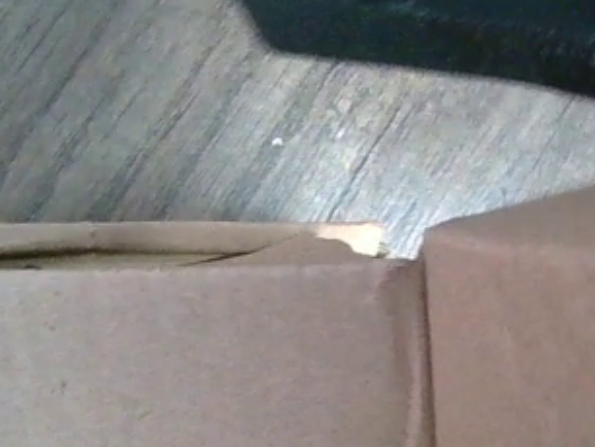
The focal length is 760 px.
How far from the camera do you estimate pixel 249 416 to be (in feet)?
0.32

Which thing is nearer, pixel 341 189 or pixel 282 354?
pixel 282 354

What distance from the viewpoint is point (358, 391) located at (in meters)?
0.10

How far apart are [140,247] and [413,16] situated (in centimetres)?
11.8

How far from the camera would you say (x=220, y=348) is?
9.9 centimetres

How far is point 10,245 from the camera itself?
0.18 meters

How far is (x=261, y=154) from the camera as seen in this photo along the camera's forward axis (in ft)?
0.66

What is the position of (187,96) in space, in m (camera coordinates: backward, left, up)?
(-0.200, 0.026, 0.031)

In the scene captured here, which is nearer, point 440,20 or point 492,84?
point 440,20

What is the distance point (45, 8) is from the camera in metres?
0.20

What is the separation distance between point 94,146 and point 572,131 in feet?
0.43

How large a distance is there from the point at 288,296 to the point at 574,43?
0.05 meters

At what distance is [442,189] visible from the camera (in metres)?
0.21

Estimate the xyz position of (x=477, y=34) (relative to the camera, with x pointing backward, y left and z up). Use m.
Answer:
(-0.090, -0.021, 0.022)

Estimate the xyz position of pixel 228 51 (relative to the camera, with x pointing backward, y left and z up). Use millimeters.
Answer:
(-202, 16, 43)

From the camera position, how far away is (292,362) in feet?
0.32

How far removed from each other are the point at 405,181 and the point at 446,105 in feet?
0.08

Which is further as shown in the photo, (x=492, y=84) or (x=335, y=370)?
(x=492, y=84)

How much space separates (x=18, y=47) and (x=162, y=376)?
0.392ft

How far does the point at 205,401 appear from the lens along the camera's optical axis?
0.10 metres
